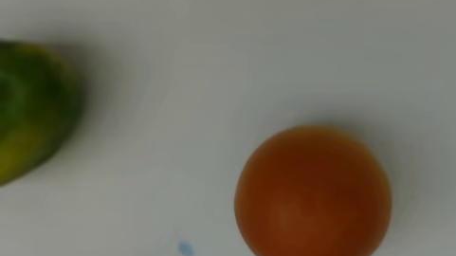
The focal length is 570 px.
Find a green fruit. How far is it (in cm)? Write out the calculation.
Location: (41, 88)
Opposite edges: (41, 47), (41, 162)
Apparent size = 162 - 47 = 115 px
Actual size ≈ 4.9 cm
Distance = focal length · actual size / apparent size = 570 · 4.9 / 115 = 24.3 cm
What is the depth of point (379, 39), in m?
0.263
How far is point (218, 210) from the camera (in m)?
0.277
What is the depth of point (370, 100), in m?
0.266
